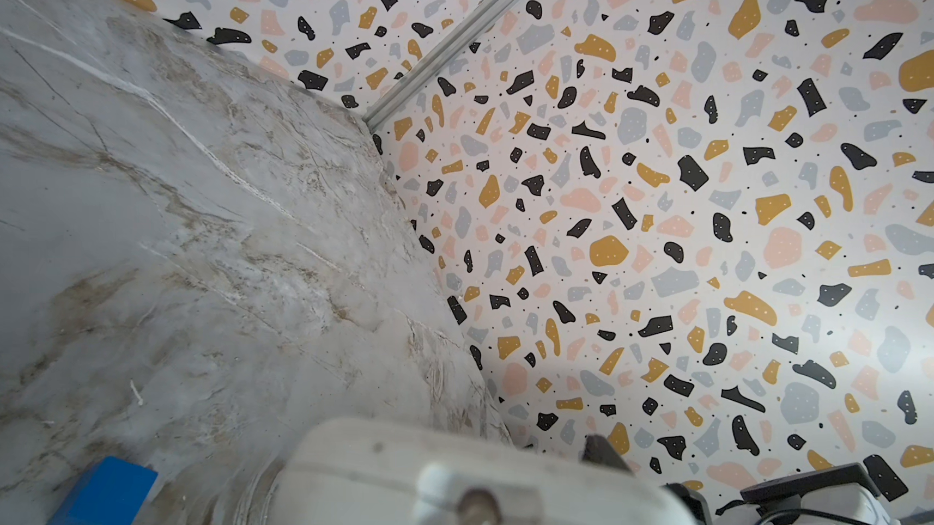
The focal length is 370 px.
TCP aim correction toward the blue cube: Left by 8 inches, down by 5 inches.
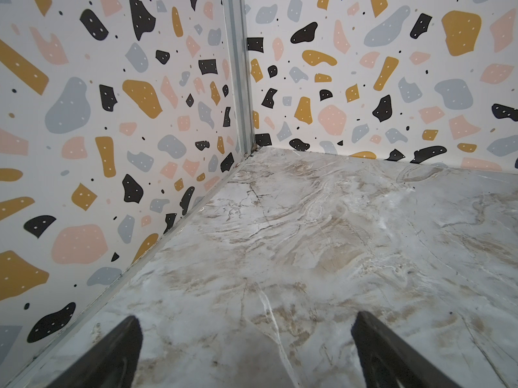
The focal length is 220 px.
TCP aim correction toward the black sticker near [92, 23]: Left by 7 inches, up by 6 inches.
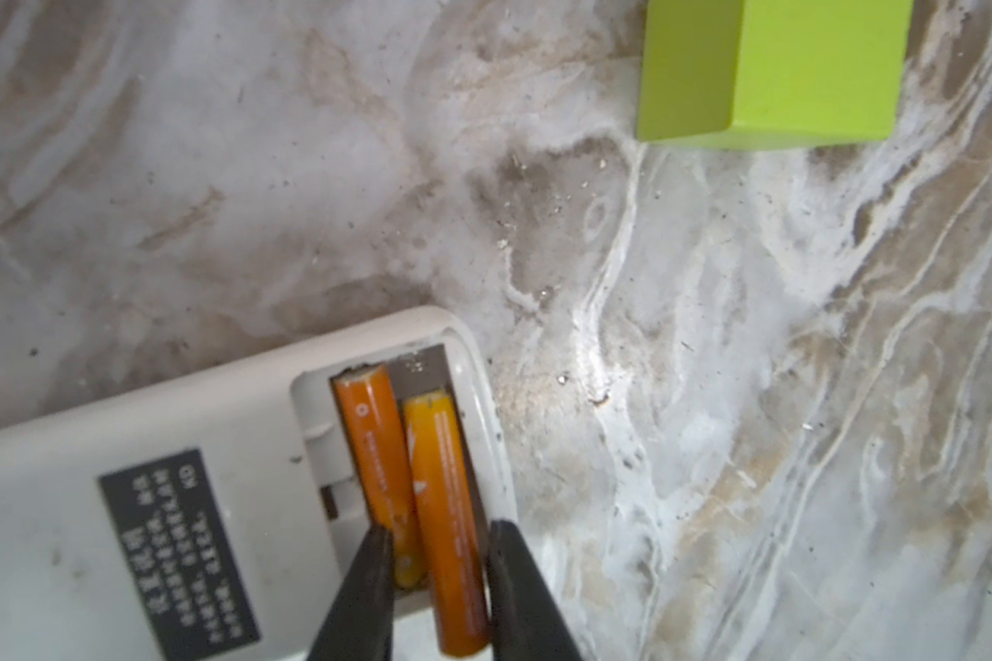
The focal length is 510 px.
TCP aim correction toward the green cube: Right by 2 inches, up by 3 inches.
